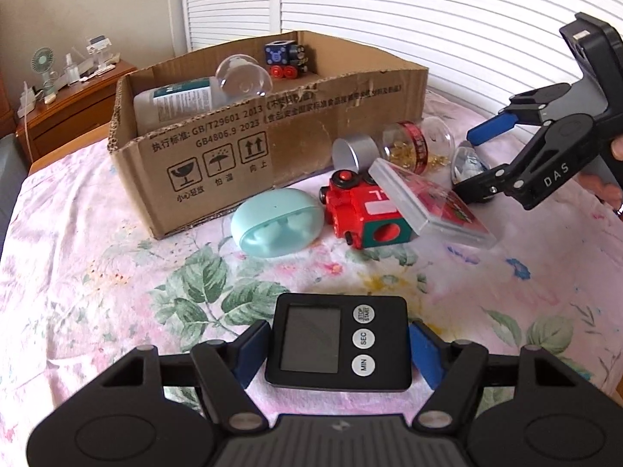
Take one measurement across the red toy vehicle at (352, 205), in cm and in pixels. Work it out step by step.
Physical size ≈ 5.6 cm
Opposite edges: (330, 178), (386, 244)
Size in pixels = √((386 - 330)² + (244 - 178)²) = 87 px
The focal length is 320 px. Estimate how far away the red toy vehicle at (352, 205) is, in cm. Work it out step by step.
Distance = focal length · physical size / size in pixels = 320 · 5.6 / 87 = 20.6 cm
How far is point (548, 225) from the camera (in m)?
0.229
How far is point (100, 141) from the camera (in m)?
0.311
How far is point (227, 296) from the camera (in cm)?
17.7
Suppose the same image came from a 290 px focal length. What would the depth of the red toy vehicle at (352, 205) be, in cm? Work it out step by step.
Distance = focal length · physical size / size in pixels = 290 · 5.6 / 87 = 18.7 cm
